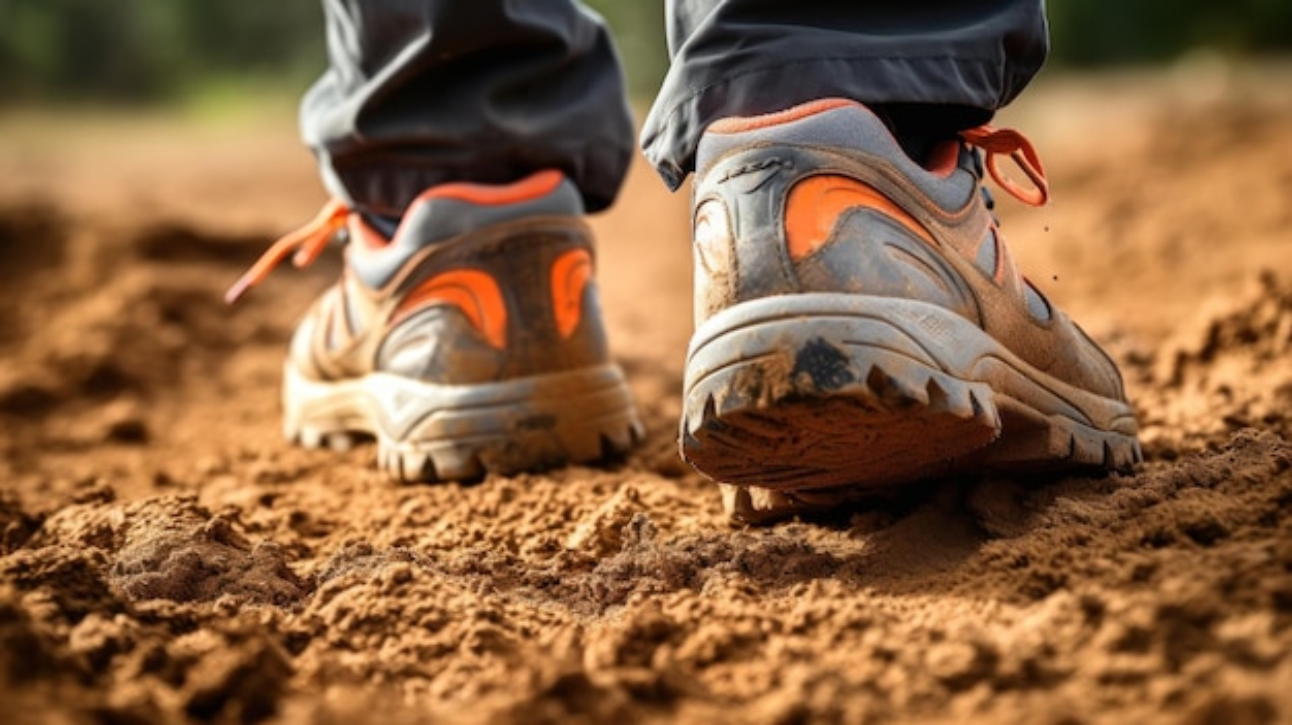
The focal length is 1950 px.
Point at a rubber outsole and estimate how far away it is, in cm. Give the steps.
Pixel: (876, 401)
Edges: (686, 389), (1132, 418)
Apparent size = √((1132 − 686)² + (418 − 389)²) = 447 px
True size ≈ 16.0 cm
Distance from the camera = focal length × true size / apparent size = 1950 × 16.0 / 447 = 69.8 cm
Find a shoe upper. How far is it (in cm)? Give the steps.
Pixel: (867, 232)
Edges: (698, 158), (1119, 376)
Apparent size = √((1119 − 698)² + (376 − 158)²) = 474 px
True size ≈ 17.4 cm
Distance from the camera = focal length × true size / apparent size = 1950 × 17.4 / 474 = 71.6 cm
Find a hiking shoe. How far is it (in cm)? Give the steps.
Pixel: (876, 319)
Edges: (698, 203), (1127, 467)
Apparent size = √((1127 − 698)² + (467 − 203)²) = 504 px
True size ≈ 18.4 cm
Distance from the camera = focal length × true size / apparent size = 1950 × 18.4 / 504 = 71.2 cm
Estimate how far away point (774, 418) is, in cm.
68.7
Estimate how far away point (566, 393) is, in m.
0.894
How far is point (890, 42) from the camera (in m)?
0.729
